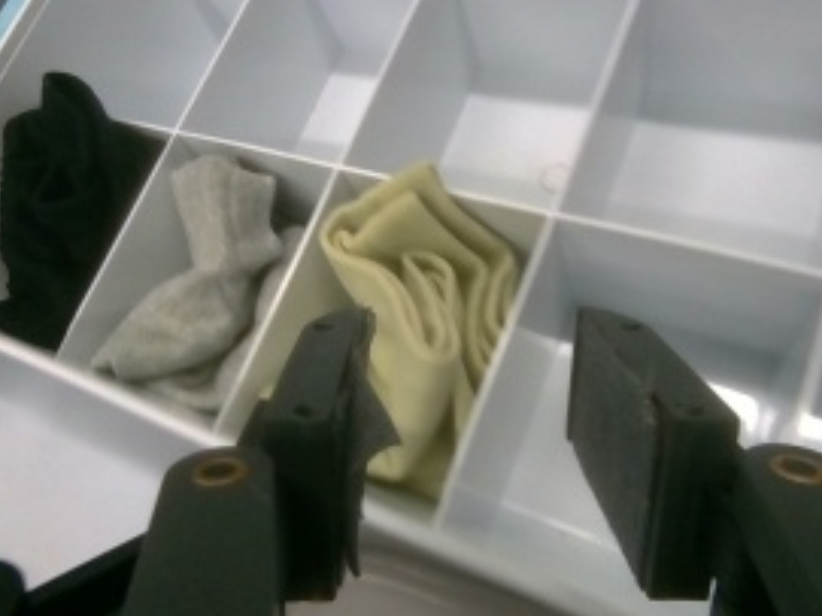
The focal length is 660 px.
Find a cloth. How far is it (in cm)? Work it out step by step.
Pixel: (80, 159)
Opposite edges: (2, 185), (112, 243)
Size in the image = √((112 - 2)² + (243 - 185)²) = 124 px
Real size ≈ 3.9 cm
Depth = focal length · real size / size in the image = 660 · 3.9 / 124 = 20.8 cm
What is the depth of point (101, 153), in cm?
19.8
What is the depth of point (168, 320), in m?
0.19
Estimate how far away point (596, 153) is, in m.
0.18
